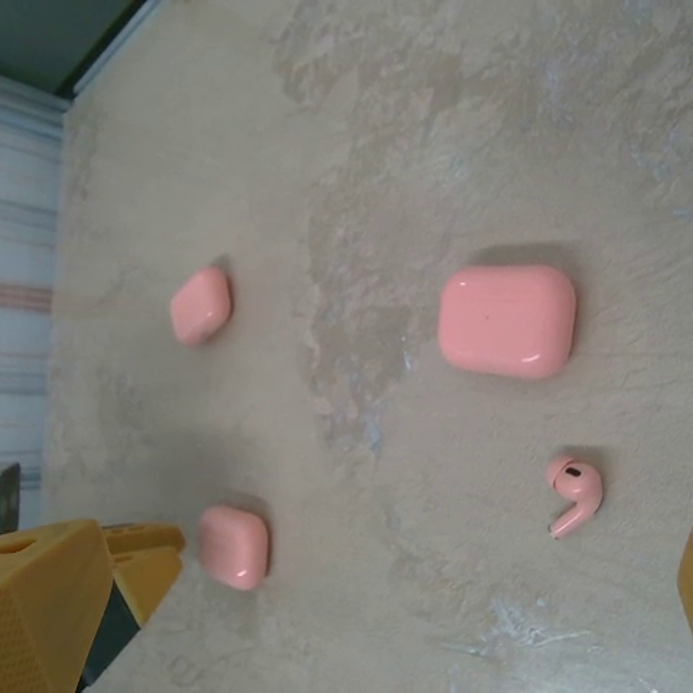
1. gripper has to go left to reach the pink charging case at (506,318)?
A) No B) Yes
A) No
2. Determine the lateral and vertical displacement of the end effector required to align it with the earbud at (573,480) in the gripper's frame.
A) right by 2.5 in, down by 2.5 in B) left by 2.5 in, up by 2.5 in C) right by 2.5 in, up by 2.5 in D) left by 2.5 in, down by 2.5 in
A) right by 2.5 in, down by 2.5 in
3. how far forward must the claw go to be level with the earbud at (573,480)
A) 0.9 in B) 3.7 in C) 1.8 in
B) 3.7 in
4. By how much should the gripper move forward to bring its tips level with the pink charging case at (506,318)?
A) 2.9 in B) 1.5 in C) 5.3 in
C) 5.3 in
